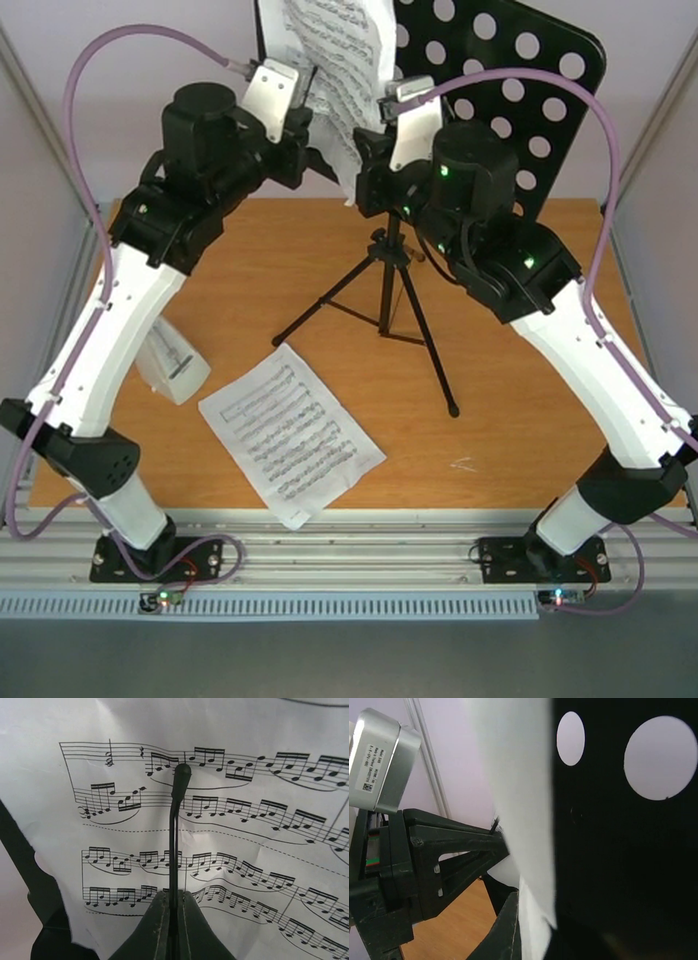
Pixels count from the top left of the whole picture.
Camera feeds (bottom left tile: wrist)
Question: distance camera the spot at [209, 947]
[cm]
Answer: The spot at [209, 947] sits about 5.7 centimetres away.

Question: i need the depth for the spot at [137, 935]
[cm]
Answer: Its depth is about 6.2 centimetres.

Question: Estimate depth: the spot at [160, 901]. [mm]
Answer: Close to 82 millimetres.

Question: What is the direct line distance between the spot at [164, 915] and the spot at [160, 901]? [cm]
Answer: They're about 0.9 centimetres apart.

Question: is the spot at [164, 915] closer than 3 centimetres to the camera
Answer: No.

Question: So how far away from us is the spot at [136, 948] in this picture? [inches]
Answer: The spot at [136, 948] sits about 2.2 inches away.

